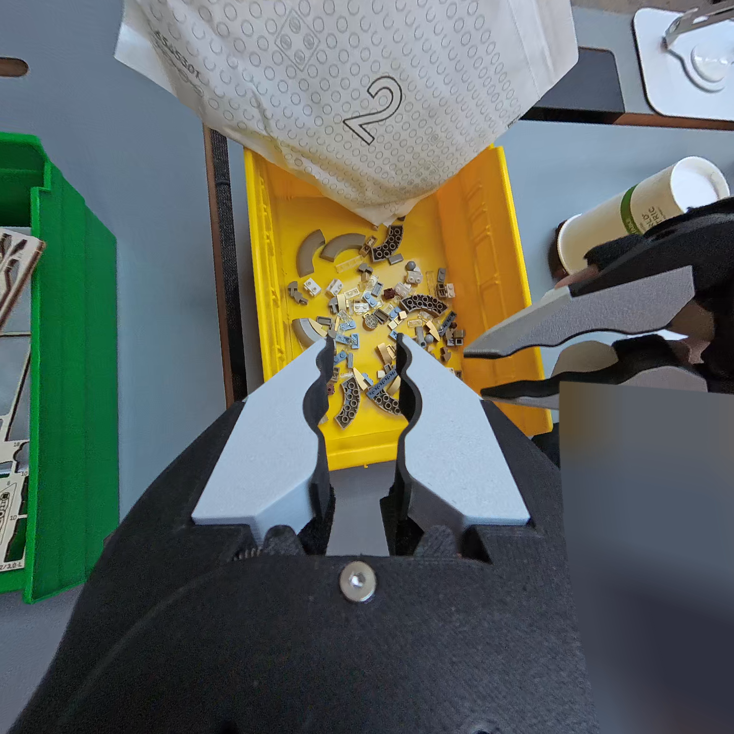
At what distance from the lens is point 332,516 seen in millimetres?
304

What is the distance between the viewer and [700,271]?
12.2 cm

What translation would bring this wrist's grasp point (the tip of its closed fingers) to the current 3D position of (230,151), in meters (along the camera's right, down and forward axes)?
(-0.143, -0.212, 0.171)

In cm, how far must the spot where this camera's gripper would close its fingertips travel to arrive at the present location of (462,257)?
22.2

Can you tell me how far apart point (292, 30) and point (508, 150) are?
1.056ft

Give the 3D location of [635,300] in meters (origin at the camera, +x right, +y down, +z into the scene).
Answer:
(0.118, -0.029, 0.136)

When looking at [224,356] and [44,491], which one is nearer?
[44,491]

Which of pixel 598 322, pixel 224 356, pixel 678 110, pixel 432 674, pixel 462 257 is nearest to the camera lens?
pixel 432 674

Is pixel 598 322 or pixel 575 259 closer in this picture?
pixel 598 322

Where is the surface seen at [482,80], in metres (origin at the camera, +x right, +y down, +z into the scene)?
(0.078, -0.193, 0.208)

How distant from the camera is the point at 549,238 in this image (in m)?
0.383

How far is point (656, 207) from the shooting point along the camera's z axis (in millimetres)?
272

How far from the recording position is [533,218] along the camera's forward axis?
382 mm

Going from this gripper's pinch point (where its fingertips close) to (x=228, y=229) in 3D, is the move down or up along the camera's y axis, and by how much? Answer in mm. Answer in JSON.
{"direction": "up", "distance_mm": 127}

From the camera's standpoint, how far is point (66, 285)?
210 millimetres

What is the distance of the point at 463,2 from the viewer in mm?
169

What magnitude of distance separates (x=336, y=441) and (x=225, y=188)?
284mm

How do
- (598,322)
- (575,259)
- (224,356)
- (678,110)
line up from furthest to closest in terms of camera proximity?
(678,110) → (575,259) → (224,356) → (598,322)

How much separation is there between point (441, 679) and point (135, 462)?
1.048 feet

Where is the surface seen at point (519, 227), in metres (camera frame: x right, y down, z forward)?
(0.187, -0.171, 0.377)

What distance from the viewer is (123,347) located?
282 mm

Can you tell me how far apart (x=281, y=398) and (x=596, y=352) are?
19.2cm

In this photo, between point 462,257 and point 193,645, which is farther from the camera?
point 462,257

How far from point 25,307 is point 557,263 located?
1.801ft

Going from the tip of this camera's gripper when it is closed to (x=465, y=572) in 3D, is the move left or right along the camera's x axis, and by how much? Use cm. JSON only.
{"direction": "right", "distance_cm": 1.7}

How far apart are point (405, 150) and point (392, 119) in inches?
1.09

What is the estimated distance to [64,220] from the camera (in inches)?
8.45
